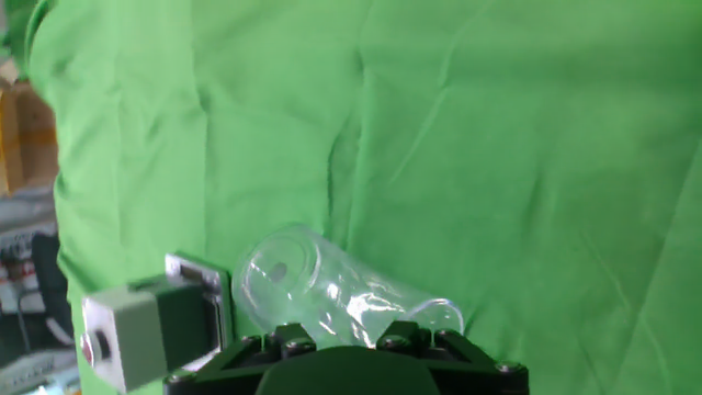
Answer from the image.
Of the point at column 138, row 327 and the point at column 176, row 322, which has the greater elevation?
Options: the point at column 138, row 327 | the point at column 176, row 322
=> the point at column 138, row 327
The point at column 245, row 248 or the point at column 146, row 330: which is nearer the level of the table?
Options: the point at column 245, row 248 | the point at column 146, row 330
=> the point at column 245, row 248
